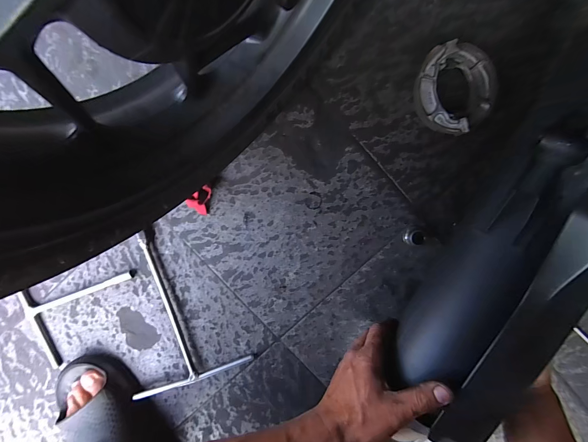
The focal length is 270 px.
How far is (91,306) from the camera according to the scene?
0.432 m

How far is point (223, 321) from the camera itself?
1.435 feet

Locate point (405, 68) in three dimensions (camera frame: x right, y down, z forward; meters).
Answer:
(0.163, -0.222, 0.399)

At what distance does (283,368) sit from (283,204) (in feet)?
0.877

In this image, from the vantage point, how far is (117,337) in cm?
43.7

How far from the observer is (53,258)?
0.175 m

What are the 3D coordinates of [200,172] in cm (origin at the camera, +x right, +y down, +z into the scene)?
(-9.9, -5.1, 28.9)

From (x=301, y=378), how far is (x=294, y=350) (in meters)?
0.049

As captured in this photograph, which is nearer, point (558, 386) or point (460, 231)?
point (460, 231)

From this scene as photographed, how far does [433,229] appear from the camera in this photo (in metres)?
0.425

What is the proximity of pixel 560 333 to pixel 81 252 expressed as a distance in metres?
0.415

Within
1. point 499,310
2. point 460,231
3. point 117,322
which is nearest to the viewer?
point 499,310

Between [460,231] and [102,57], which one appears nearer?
[460,231]

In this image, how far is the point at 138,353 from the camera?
0.440 meters

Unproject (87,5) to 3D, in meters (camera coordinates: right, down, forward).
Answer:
(-0.081, -0.084, 0.107)

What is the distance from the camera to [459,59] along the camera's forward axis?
1.268ft

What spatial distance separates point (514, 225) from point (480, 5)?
13.60 inches

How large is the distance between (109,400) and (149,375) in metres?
0.057

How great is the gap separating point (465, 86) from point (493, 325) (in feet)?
1.077

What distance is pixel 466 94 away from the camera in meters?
0.396

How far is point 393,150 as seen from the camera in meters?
0.414

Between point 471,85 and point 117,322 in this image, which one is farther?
point 117,322

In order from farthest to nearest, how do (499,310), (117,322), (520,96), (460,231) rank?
(117,322)
(520,96)
(460,231)
(499,310)
